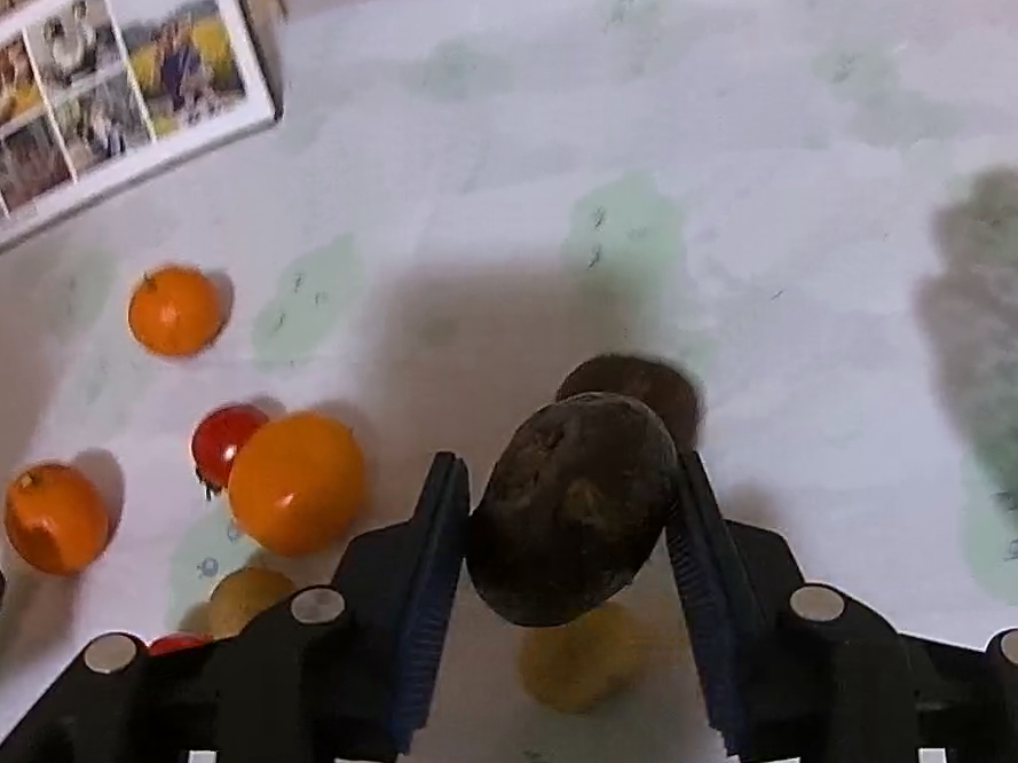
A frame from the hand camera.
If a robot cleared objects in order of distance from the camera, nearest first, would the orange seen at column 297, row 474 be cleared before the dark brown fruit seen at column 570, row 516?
No
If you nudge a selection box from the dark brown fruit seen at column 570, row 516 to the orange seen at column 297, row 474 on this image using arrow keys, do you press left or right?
Left
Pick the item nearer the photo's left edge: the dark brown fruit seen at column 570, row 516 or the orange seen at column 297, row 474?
The orange
